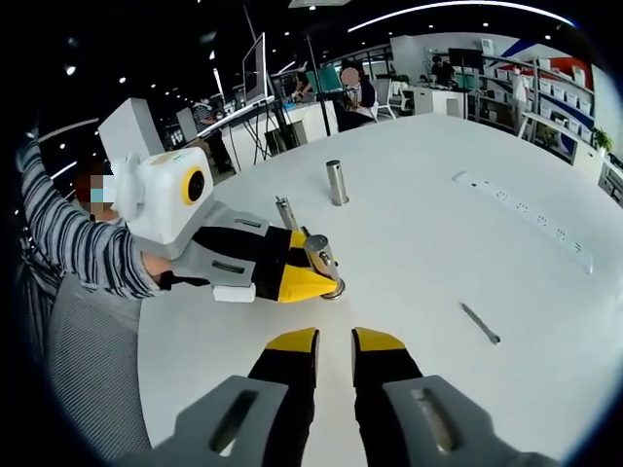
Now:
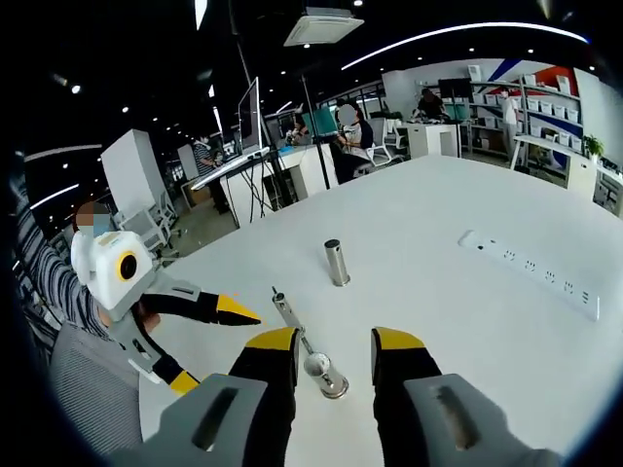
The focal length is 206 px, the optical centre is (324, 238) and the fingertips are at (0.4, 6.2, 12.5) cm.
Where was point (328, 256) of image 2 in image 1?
[329, 176]
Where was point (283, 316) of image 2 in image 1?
[283, 219]
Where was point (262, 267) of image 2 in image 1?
[266, 194]
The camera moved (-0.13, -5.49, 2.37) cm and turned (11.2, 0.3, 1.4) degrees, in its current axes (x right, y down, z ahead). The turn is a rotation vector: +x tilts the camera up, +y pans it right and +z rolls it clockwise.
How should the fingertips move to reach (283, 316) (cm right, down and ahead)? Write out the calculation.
Same point in image 1: (283, 219)
Lens distortion: too large to triangulate
Depth ≈ 20.1 cm
Right of the camera ≈ -4.2 cm
Down from the camera ≈ 8.1 cm
Offset = (right, down, depth) - fingertips = (-4.2, 8.1, 20.1) - (0.4, 6.2, 12.5) = (-4.6, 1.9, 7.6) cm
If I closed now, would that point be between the fingertips? no
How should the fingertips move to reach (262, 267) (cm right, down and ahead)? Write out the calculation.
Same point in image 1: (266, 194)
Lens distortion: too large to triangulate
Depth ≈ 35.7 cm
Right of the camera ≈ -11.2 cm
Down from the camera ≈ 5.1 cm
Offset = (right, down, depth) - fingertips = (-11.2, 5.1, 35.7) - (0.4, 6.2, 12.5) = (-11.6, -1.1, 23.2) cm
If I closed now, would that point be between the fingertips? no
